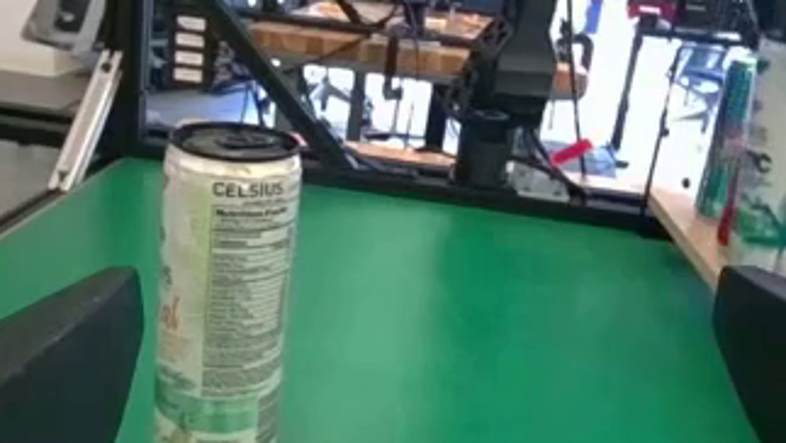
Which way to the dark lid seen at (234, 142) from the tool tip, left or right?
left
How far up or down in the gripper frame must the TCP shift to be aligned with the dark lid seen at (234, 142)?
down: 4.7 centimeters
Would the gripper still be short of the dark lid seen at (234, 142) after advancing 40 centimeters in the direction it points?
nope
